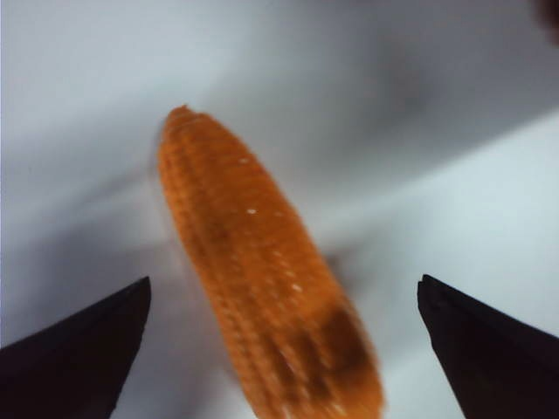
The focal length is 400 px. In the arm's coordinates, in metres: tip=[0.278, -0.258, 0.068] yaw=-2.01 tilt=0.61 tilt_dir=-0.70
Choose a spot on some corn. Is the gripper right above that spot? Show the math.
Corn: pixel (262, 280)
Spot straight below the gripper: (285, 290)
Error right in the picture: about -0.009 m
Error up in the picture: about 0.002 m
Picture right, in the arm's axes = (cos(yaw), sin(yaw)) = (cos(-2.01), sin(-2.01)) = (-0.425, -0.905)
Picture up, in the arm's axes = (-sin(yaw), cos(yaw)) = (0.905, -0.425)
Move = error right * picture right + error up * picture up = -0.009 * (-0.425, -0.905) + 0.002 * (0.905, -0.425) = (0.006, 0.007) m
New position = tip + move = (0.278, -0.258) + (0.006, 0.007) = (0.284, -0.251) m
Distance to move = sqrt(0.006^2 + 0.007^2) = 0.009 m
Lined up (within 0.02 m)? 0.009 < 0.02, so yes
